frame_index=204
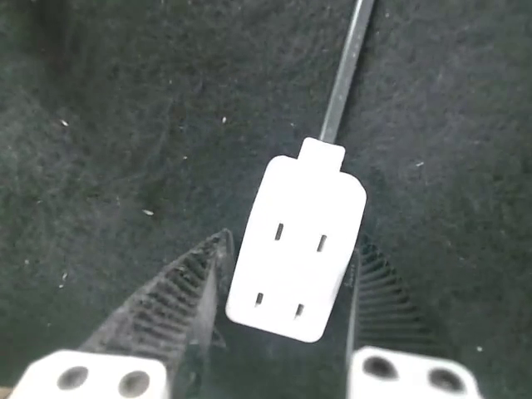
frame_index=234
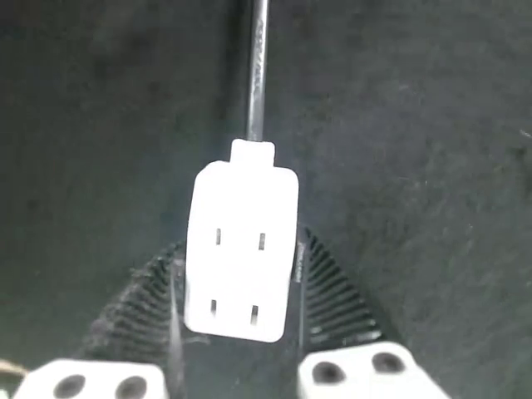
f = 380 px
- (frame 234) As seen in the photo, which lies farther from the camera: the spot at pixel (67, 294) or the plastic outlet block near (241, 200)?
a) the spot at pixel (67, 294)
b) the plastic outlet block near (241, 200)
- a
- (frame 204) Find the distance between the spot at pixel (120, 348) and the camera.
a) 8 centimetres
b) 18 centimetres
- a
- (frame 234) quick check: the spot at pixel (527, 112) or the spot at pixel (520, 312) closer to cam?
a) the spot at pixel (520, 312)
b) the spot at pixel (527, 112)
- b
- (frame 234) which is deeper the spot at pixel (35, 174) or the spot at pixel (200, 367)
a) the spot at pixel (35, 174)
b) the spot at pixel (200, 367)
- b
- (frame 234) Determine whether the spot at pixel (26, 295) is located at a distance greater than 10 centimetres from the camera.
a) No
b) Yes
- b
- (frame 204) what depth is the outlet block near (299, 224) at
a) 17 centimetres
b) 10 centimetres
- b
